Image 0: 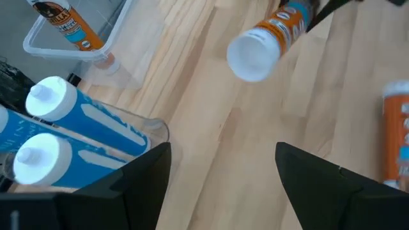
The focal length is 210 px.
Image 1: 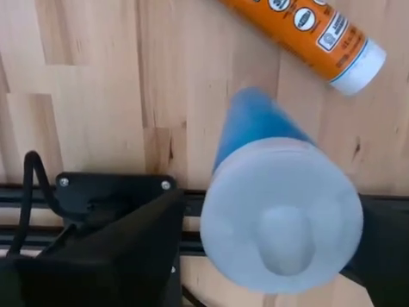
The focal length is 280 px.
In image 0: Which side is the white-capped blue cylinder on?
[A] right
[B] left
B
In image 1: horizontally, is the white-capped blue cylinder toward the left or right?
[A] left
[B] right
B
